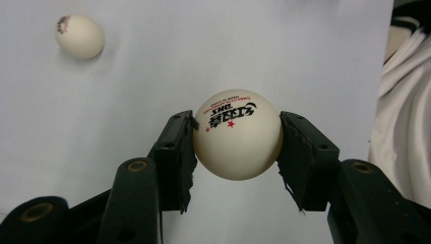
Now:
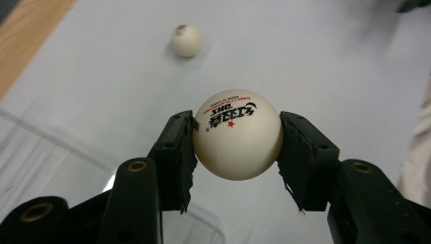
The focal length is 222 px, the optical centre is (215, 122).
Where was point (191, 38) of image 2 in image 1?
[80, 33]
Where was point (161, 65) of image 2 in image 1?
[57, 75]
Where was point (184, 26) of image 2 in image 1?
[66, 18]
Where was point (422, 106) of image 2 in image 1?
[384, 63]
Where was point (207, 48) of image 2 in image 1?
[115, 40]
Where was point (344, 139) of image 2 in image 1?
hidden
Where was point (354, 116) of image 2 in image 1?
[310, 93]
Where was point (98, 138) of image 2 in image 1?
out of view
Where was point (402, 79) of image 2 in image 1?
[358, 37]
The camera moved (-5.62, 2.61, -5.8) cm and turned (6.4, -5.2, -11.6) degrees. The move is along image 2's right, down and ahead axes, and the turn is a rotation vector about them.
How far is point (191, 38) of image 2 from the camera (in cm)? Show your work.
In image 1: (80, 33)
Lens distortion: small
Corrected for the turn = (80, 33) rotated by (-6.4, 5.2, 11.6) degrees = (127, 43)
Disparity in x = 127 − 191 = -64 px
Pixels from centre = 127 − 215 = -88 px
Depth = (focal length × move right − pixels from centre × move ahead) ÷ disparity = (222 × (-5.62) − (-88) × (-5.8)) ÷ (-64) = (-1247.64 − 510.4) ÷ (-64) = -1758.04 ÷ (-64) = 27.5 cm
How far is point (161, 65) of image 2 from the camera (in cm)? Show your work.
In image 1: (57, 75)
Lens distortion: small
Corrected for the turn = (57, 75) rotated by (-6.4, 5.2, 11.6) degrees = (98, 76)
Disparity in x = 98 − 161 = -63 px
Pixels from centre = 98 − 215 = -117 px
Depth = (focal length × move right − pixels from centre × move ahead) ÷ disparity = (222 × (-5.62) − (-117) × (-5.8)) ÷ (-63) = (-1247.64 − 678.6) ÷ (-63) = -1926.24 ÷ (-63) = 30.6 cm
